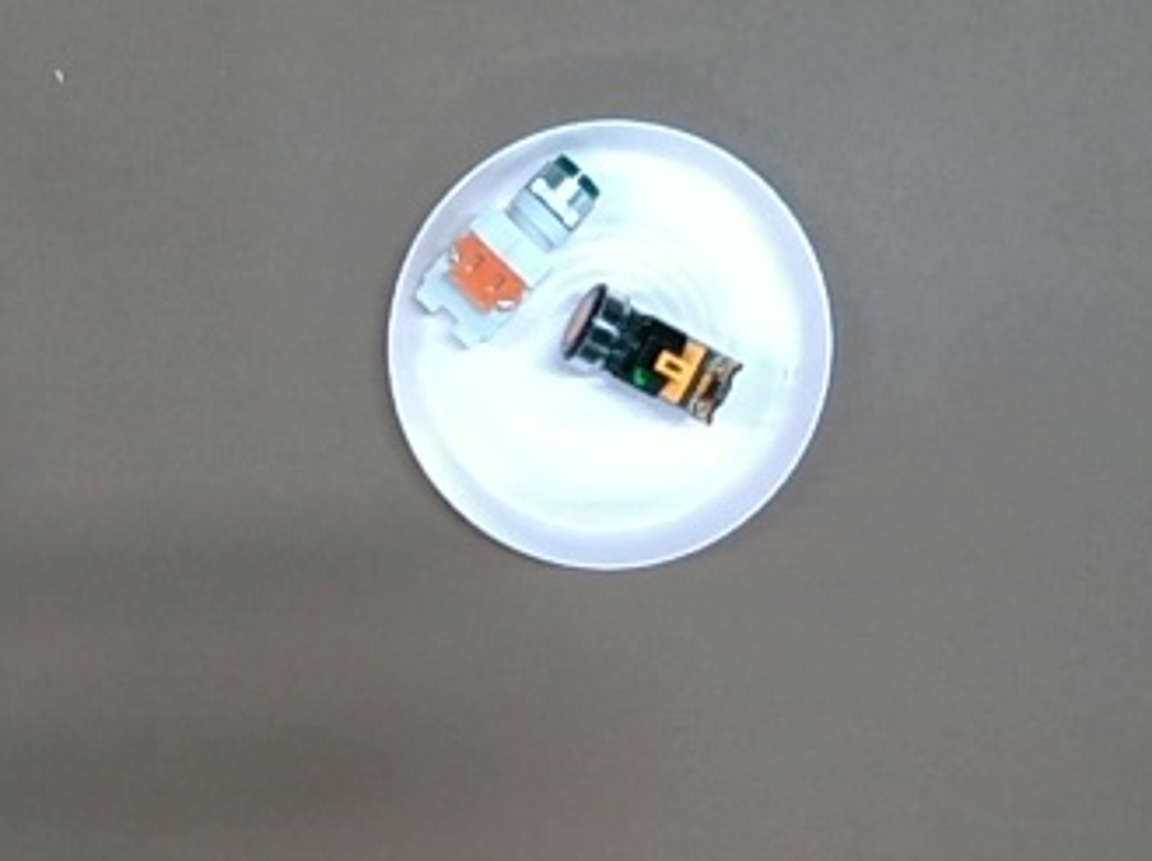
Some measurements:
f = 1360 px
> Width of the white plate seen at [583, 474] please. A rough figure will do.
approximately 18 cm
